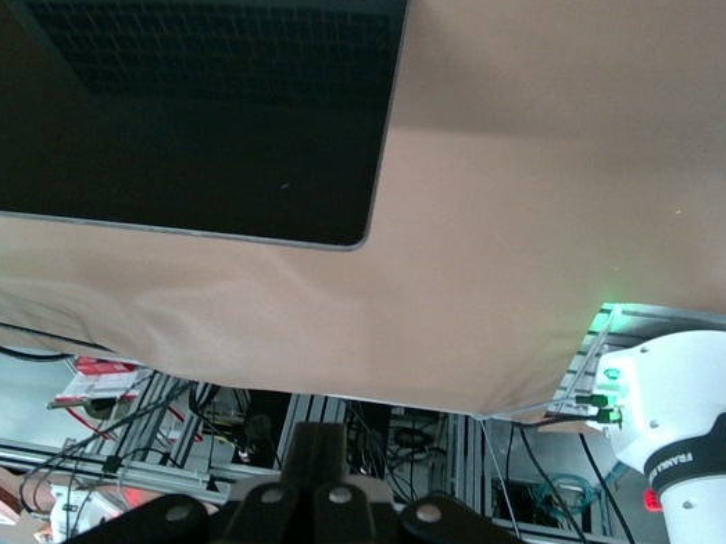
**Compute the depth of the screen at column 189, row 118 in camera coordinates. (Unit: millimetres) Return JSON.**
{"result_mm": 280}

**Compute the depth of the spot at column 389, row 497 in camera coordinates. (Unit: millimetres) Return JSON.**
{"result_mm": 131}

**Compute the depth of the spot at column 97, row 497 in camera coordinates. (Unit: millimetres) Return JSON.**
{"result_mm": 1321}

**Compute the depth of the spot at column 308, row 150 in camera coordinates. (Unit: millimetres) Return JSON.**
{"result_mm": 263}

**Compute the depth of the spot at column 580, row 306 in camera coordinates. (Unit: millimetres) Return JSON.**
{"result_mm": 549}

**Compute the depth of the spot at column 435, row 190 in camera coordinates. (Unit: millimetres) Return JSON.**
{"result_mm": 465}

